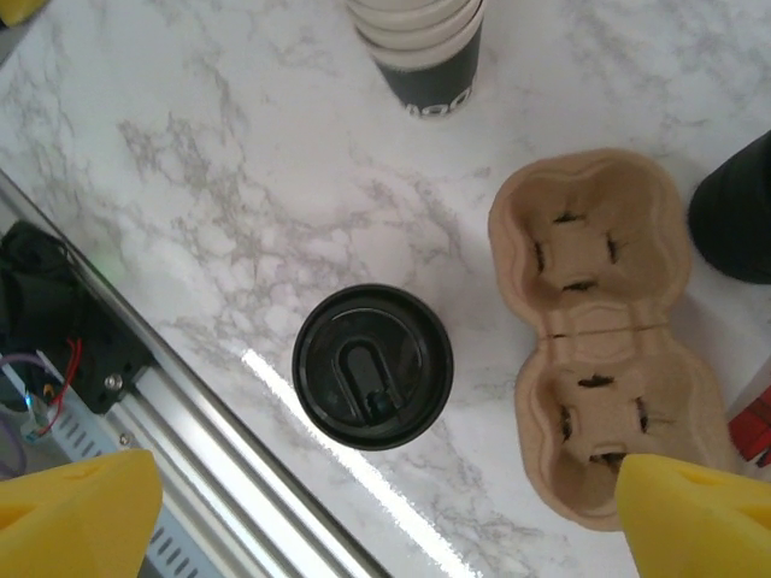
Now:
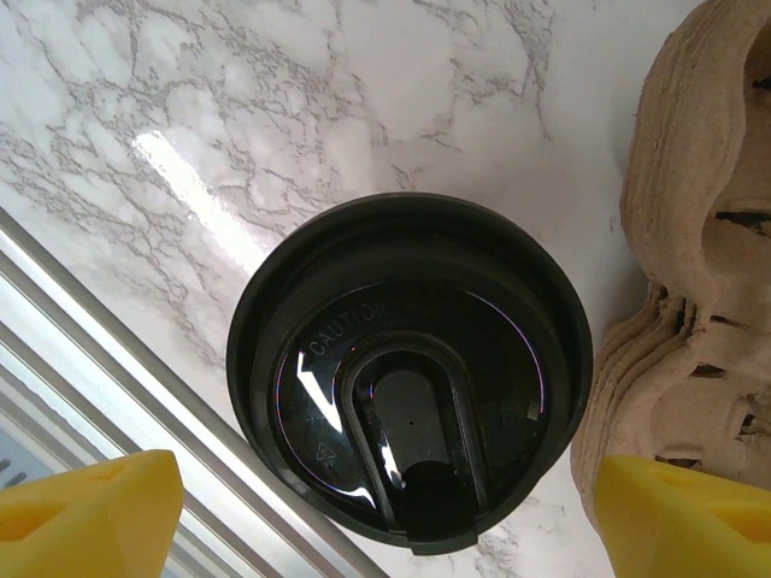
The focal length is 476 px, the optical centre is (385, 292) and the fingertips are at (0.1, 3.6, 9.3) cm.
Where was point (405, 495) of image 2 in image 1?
[368, 408]
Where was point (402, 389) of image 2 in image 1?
[359, 356]
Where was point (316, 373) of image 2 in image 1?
[324, 357]
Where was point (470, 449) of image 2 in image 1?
[391, 378]
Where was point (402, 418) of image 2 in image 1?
[361, 369]
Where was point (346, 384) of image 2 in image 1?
[335, 359]
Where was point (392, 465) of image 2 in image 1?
[360, 394]
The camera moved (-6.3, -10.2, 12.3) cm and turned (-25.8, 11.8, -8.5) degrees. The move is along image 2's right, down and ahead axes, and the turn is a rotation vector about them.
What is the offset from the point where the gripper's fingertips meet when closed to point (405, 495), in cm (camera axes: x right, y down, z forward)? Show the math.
Match in image 1: (368, 408)
Lens distortion: small
Corrected for the turn = (368, 408) rotated by (25.8, -11.8, 8.5) degrees = (265, 179)
Disparity in y = 179 - 495 = -316 px
Pixels from centre = 179 - 292 = -113 px
Depth = (focal length × move down - pixels from centre × move ahead) / disparity = (476 × (-10.2) - (-113) × 12.3) / (-316) = (-4855.2 - (-1389.9)) / (-316) = -3465.3 / (-316) = 11.0 cm
Right of the camera = (x - centre x) × depth / focal length = (405 - 385) × 11.0 / 476 = 0.5 cm
Down from the camera = (y - centre y) × depth / focal length = (495 - 292) × 11.0 / 476 = 4.7 cm
Offset = (right, down, depth) - fingertips = (0.5, 4.7, 11.0) - (0.1, 3.6, 9.3) = (0.4, 1.1, 1.7) cm
If I closed now, would that point be between the fingertips? maybe
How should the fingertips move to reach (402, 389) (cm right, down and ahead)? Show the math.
Match in image 1: (359, 356)
Lens distortion: small
Corrected for the turn = (359, 356) rotated by (25.8, -11.8, 8.5) degrees = (260, 121)
Disparity in y = 121 - 389 = -268 px
Pixels from centre = 121 - 292 = -171 px
Depth = (focal length × move down - pixels from centre × move ahead) / disparity = (476 × (-10.2) - (-171) × 12.3) / (-268) = (-4855.2 - (-2103.3)) / (-268) = -2751.9 / (-268) = 10.3 cm
Right of the camera = (x - centre x) × depth / focal length = (402 - 385) × 10.3 / 476 = 0.4 cm
Down from the camera = (y - centre y) × depth / focal length = (389 - 292) × 10.3 / 476 = 2.1 cm
Offset = (right, down, depth) - fingertips = (0.4, 2.1, 10.3) - (0.1, 3.6, 9.3) = (0.3, -1.5, 1.0) cm
If I closed now, would that point be between the fingertips? no
